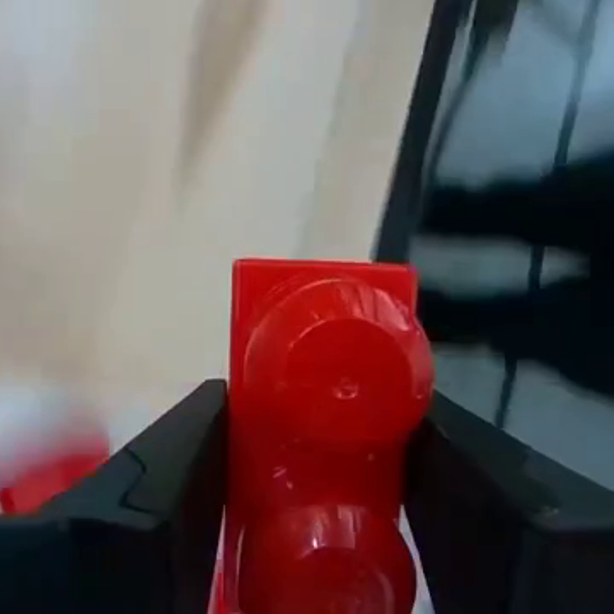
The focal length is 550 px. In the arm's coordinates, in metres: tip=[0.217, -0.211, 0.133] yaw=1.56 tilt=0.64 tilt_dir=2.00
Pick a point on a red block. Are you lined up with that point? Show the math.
Red block: at (323, 418)
Spot straight below the gripper: (94, 332)
Offset right in the image ≈ -0.018 m, after correcting for the viewing angle (in raw pixels, the point is right of the landing spot)
Offset up in the image ≈ 0.006 m, after correcting for the viewing angle (in raw pixels, the point is below the landing spot)
Image right, in the arm's axes = (cos(yaw), sin(yaw)) = (cos(1.56), sin(1.56)) = (0.011, 1.000)
Image up, in the arm's axes = (-sin(yaw), cos(yaw)) = (-1.000, 0.011)
Move = offset right · image right + offset up · image up = -0.018 · (0.011, 1.000) + 0.006 · (-1.000, 0.011) = (-0.006, -0.018) m
Goal = tip + move = (0.217, -0.211) + (-0.006, -0.018) = (0.211, -0.229) m
Distance to move = √((-0.006)² + (-0.018)²) = 0.019 m
Lined up (within 0.02 m)? 0.019 < 0.02, so yes
